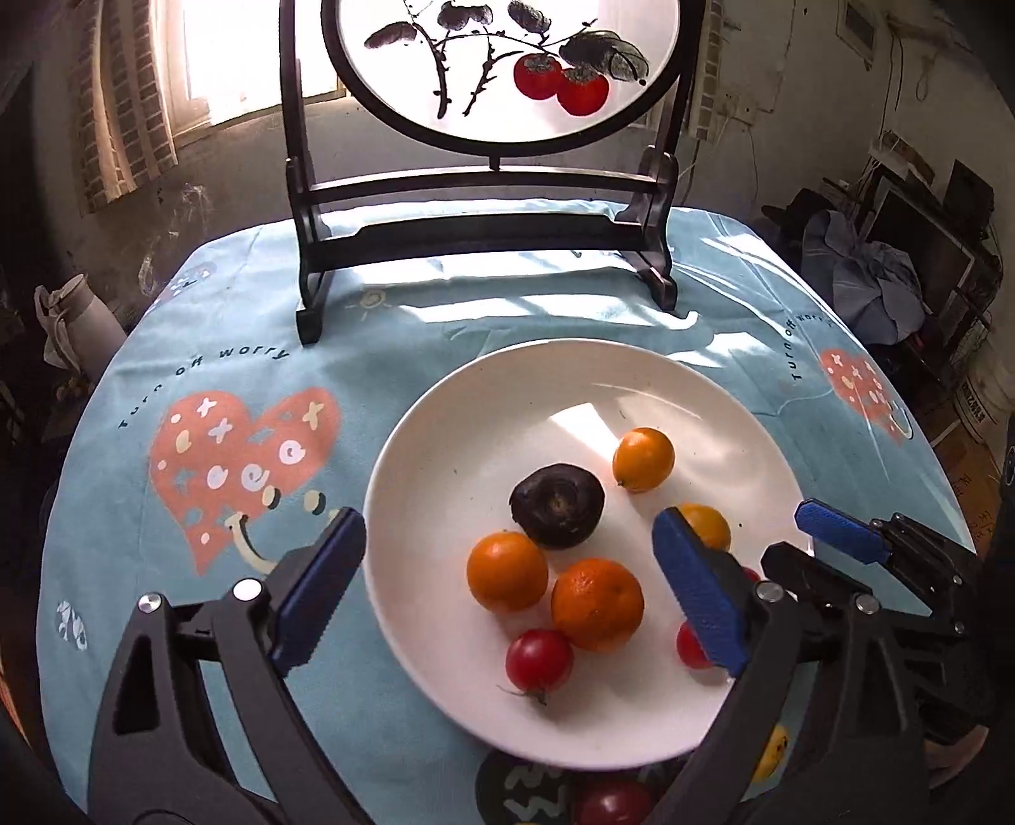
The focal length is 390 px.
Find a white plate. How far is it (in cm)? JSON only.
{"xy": [444, 405], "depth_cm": 23.0}
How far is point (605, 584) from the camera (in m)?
0.15
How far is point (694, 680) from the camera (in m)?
0.15
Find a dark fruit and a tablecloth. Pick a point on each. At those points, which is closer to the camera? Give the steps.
Dark fruit: at (557, 505), depth: about 19.1 cm
Tablecloth: at (189, 356), depth: about 26.5 cm
Comparison: 19.1 < 26.5
Answer: dark fruit
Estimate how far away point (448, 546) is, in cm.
19.5
